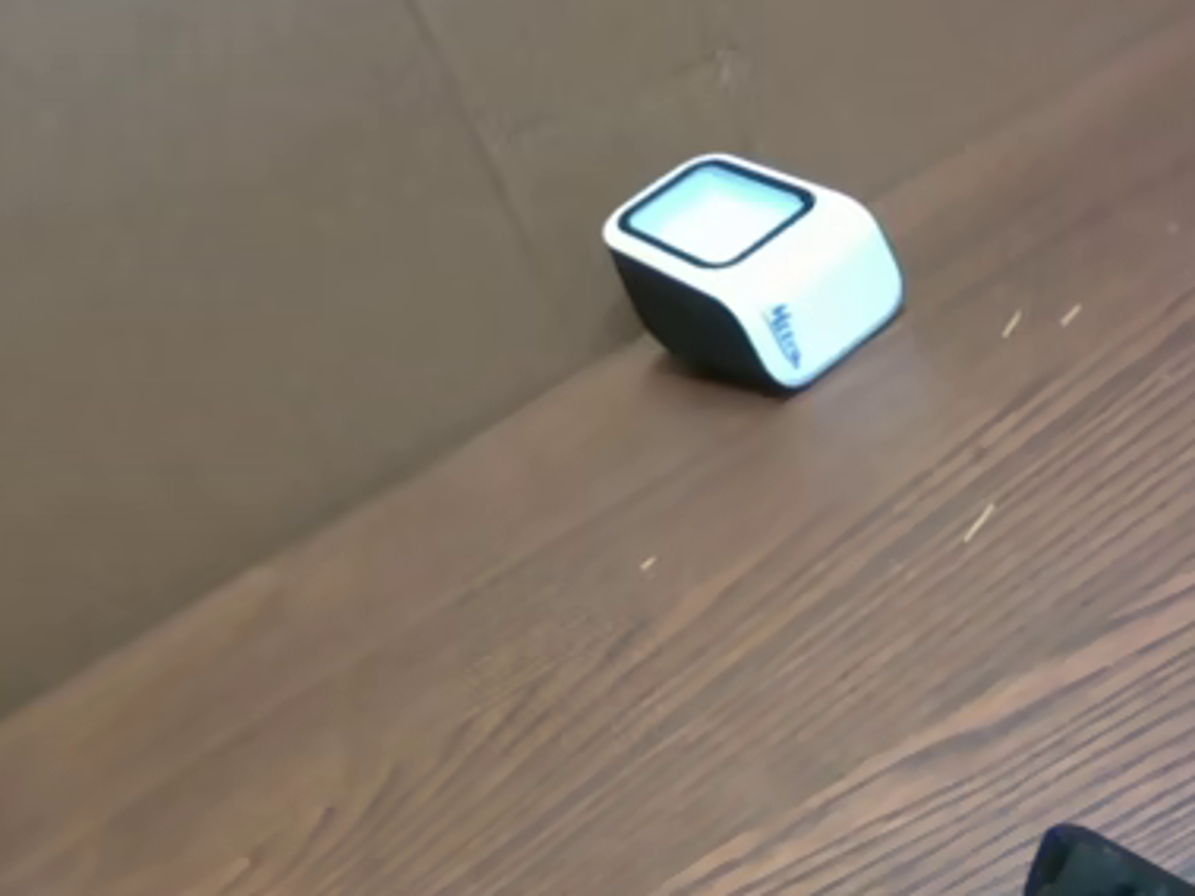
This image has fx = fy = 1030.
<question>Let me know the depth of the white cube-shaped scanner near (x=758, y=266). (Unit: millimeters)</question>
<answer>About 475 millimeters.</answer>
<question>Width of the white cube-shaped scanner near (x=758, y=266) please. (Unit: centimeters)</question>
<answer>About 11.4 centimeters across.</answer>
